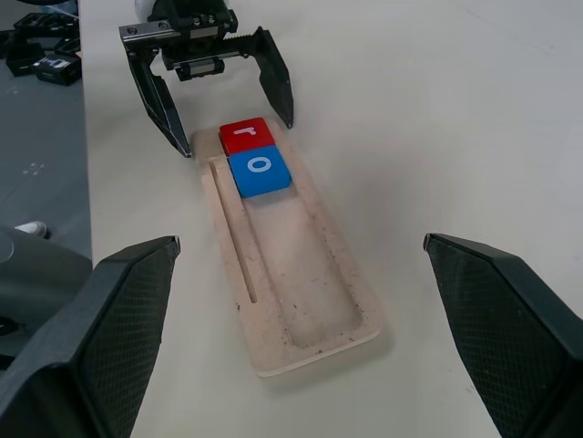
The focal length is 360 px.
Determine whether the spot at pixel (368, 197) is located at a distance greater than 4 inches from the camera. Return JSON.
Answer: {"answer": true}
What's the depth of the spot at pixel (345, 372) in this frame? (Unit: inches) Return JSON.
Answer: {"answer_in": 6}
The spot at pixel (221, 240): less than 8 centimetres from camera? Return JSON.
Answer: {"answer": false}
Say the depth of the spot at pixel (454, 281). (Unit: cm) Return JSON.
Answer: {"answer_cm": 9}
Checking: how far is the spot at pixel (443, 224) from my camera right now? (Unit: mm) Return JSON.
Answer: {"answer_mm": 199}
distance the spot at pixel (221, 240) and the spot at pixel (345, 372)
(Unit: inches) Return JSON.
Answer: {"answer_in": 4}
